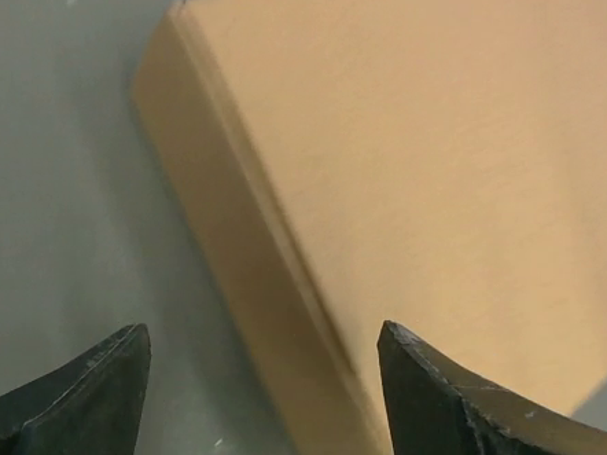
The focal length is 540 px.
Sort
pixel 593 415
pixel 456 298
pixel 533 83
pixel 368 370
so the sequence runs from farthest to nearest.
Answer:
pixel 593 415
pixel 533 83
pixel 456 298
pixel 368 370

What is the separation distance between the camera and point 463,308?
18.9cm

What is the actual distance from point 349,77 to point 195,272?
9.3 centimetres

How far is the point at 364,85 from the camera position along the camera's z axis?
191 millimetres

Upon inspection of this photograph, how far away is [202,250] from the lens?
213mm

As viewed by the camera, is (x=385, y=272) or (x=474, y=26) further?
(x=474, y=26)

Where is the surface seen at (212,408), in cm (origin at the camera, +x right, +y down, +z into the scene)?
(-3.5, 7.0, 19.9)

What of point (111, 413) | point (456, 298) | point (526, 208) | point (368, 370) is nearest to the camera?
point (111, 413)

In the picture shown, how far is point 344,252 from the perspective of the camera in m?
0.17

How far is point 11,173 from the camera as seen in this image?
18.5 centimetres

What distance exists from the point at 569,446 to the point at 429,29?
0.586 ft

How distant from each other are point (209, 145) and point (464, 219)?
9.5 centimetres

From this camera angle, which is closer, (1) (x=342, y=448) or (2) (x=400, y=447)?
(2) (x=400, y=447)

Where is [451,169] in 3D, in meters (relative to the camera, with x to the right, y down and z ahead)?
(0.053, -0.021, 0.202)

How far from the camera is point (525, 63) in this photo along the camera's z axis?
0.24 m

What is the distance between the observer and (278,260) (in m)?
0.17

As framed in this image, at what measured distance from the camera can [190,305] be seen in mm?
205

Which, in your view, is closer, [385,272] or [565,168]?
[385,272]

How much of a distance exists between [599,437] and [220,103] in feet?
0.43

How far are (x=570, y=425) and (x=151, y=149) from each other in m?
0.18

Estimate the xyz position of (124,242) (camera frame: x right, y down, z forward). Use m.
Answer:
(-0.068, 0.006, 0.199)

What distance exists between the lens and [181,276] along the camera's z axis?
20.7cm

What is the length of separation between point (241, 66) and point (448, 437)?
0.12 m
